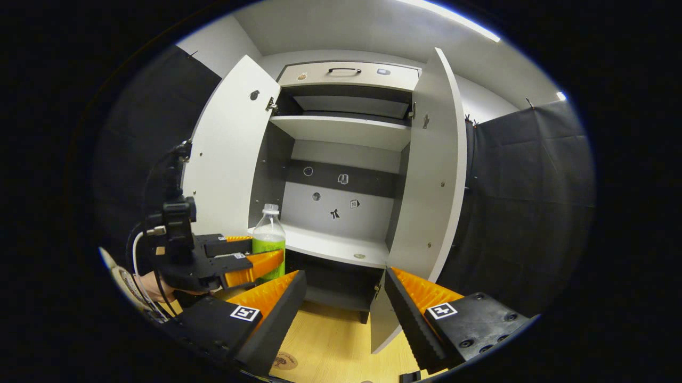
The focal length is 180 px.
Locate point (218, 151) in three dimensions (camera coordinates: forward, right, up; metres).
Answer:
(0.329, -0.310, 0.127)

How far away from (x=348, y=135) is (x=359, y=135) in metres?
0.047

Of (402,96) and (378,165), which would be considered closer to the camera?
(402,96)

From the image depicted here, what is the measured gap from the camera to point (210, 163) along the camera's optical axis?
31.1cm

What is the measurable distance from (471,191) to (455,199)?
38.55 inches

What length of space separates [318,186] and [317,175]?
0.173 ft

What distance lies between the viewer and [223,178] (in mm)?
369

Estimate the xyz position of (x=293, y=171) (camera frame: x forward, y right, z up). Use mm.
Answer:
(731, -218, 123)

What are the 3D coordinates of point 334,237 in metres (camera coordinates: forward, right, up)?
(0.633, -0.029, -0.182)

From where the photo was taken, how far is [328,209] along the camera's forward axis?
71.2 cm

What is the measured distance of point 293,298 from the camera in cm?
10.3

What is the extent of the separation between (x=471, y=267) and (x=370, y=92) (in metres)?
1.148

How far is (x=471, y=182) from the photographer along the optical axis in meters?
0.882

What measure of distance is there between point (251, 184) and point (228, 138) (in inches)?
7.82

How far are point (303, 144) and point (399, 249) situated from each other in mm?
623

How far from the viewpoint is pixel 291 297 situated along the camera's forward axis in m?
0.100

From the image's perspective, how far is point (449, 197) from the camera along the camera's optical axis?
0.197 metres

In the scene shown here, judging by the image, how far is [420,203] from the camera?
31.3 centimetres

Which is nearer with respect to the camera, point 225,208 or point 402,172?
point 225,208

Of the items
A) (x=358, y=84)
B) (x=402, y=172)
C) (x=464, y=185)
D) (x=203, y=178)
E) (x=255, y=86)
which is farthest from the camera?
(x=402, y=172)

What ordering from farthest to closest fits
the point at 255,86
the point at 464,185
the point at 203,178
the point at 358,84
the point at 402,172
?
the point at 402,172, the point at 358,84, the point at 255,86, the point at 203,178, the point at 464,185

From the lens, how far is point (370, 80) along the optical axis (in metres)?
0.440
